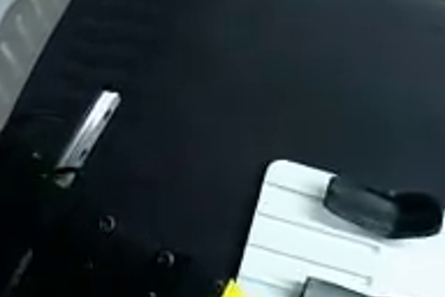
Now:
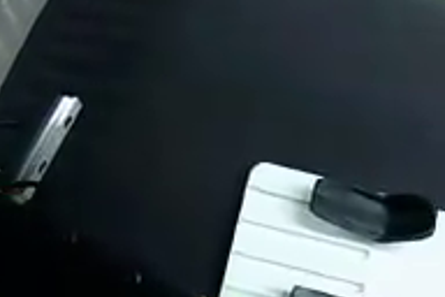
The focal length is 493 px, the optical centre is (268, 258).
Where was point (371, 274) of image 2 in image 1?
[380, 269]
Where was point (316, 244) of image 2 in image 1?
[329, 239]
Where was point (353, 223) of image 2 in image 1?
[364, 220]
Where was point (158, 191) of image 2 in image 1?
[180, 183]
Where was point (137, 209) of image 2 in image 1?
[160, 200]
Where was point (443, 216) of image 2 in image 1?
out of view
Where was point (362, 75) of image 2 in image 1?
[377, 78]
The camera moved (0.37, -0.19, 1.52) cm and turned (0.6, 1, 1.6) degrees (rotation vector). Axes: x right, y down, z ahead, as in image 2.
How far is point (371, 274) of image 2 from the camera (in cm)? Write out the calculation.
In image 1: (380, 269)
Lens distortion: small
Without the rotation = (380, 269) rotated by (-0.6, -1, -1.6) degrees = (371, 271)
Shift in y = 271 − 274 = -3 px, too small to triangulate
Depth ≈ 28.0 cm
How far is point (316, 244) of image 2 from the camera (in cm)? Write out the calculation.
In image 1: (329, 239)
Lens distortion: small
Without the rotation = (329, 239) rotated by (-0.6, -1, -1.6) degrees = (320, 243)
Shift in x = 320 − 316 = 4 px, too small to triangulate
Depth ≈ 27.9 cm
